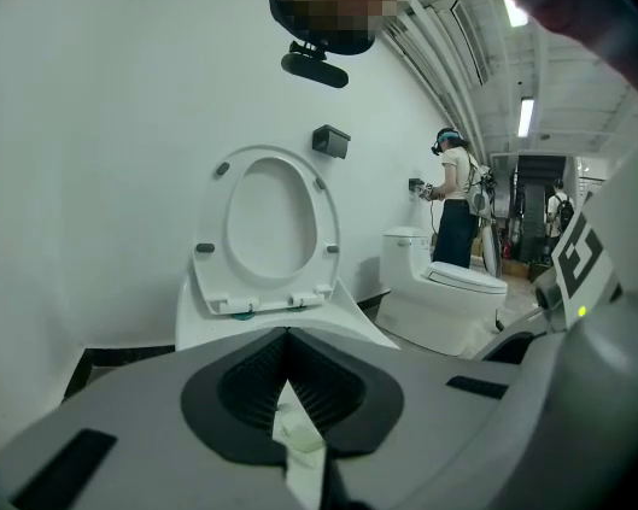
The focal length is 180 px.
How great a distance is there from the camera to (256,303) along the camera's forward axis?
1.231 feet

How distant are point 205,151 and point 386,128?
1.27 meters

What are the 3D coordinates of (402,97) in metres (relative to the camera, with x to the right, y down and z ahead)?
(0.820, -1.411, 1.272)

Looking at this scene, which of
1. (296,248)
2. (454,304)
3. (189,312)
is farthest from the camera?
(454,304)

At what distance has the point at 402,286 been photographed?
3.258 ft

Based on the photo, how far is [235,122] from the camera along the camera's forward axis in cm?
54.4

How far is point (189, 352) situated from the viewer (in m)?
0.07

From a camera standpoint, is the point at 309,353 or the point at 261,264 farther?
the point at 261,264

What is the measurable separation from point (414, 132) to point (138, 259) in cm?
221.3

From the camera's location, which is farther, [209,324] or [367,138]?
[367,138]

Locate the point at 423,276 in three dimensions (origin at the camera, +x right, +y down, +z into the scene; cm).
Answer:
(55.5, 12.0, 91.9)

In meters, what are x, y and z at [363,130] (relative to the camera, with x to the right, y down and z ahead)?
(0.306, -0.778, 1.003)

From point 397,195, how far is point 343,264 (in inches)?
30.04

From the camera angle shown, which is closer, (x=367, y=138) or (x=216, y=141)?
(x=216, y=141)

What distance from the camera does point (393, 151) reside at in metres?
1.26

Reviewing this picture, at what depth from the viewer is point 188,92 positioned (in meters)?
0.40

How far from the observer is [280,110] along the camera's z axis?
0.65 m

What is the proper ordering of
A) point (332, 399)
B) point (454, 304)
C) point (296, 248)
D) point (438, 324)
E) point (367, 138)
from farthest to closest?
point (367, 138), point (438, 324), point (454, 304), point (296, 248), point (332, 399)

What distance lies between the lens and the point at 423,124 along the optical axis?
1.62m

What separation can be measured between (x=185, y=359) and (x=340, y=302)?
17.48 inches

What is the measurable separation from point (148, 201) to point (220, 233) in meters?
0.39

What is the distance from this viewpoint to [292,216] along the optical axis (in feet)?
1.49

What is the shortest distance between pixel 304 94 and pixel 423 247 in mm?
1107
